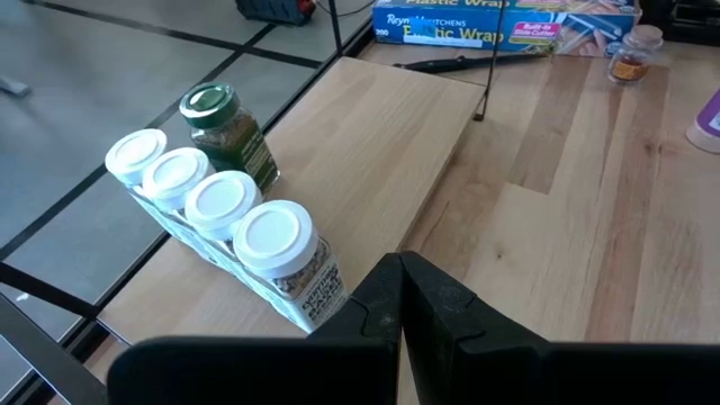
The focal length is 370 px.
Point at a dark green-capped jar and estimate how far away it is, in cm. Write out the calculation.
Pixel: (228, 134)
Opposite edges: (194, 89), (265, 188)
Size in the image = √((265 - 194)² + (188 - 89)²) = 122 px
True size ≈ 10.3 cm
Distance from the camera = focal length × true size / size in the image = 370 × 10.3 / 122 = 31.2 cm
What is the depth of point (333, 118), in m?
0.41
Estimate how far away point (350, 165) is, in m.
0.37
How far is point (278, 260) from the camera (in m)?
0.19
